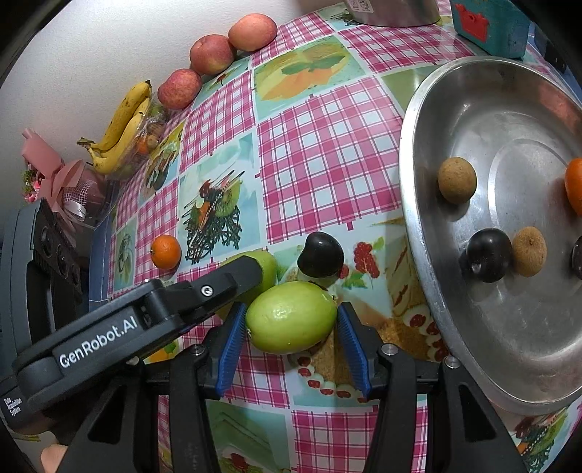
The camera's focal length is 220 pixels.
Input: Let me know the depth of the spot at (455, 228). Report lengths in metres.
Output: Approximately 0.100 m.
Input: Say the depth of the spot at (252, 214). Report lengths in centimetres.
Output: Approximately 17.4 cm.
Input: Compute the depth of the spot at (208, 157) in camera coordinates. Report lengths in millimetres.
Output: Approximately 218 mm.
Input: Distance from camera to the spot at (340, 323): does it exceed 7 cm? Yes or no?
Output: Yes.
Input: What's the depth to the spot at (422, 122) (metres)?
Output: Approximately 0.092 m.
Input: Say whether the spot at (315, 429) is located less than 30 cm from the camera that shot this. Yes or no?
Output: Yes.
